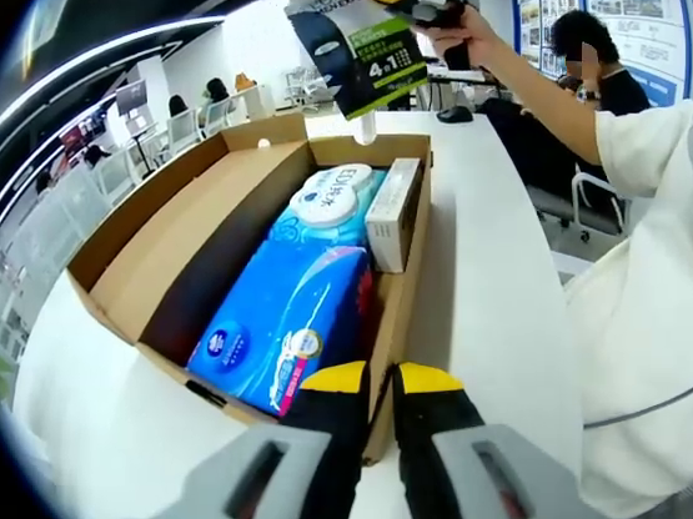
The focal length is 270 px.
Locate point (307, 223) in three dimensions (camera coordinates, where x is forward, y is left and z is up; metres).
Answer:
(0.232, 0.035, 0.032)

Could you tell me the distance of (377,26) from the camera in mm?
191

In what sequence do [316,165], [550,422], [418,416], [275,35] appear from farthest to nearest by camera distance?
[275,35], [316,165], [550,422], [418,416]

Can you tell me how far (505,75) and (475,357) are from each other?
0.360m

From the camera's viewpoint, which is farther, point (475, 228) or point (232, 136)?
point (232, 136)

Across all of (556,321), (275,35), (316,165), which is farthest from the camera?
(275,35)

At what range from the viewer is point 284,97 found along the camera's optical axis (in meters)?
4.056

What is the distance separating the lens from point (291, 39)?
3362mm

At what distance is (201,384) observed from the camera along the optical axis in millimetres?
108

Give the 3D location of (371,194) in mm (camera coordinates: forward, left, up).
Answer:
(260, -25, 66)

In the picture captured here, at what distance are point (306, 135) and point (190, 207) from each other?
0.550 ft

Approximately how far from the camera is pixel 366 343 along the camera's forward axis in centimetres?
20.2

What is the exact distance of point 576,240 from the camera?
105.4 cm

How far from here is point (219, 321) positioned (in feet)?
0.569

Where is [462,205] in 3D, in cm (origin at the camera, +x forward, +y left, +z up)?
(31.2, -15.0, 7.0)

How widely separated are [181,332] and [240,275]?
0.079m

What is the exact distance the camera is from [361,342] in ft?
0.663

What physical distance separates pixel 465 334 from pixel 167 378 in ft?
0.945

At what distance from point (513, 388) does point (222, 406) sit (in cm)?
19.0

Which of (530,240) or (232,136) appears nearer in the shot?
(530,240)

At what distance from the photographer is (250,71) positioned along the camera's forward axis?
3.761m

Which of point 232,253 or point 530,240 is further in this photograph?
point 530,240

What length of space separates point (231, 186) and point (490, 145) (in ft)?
1.576
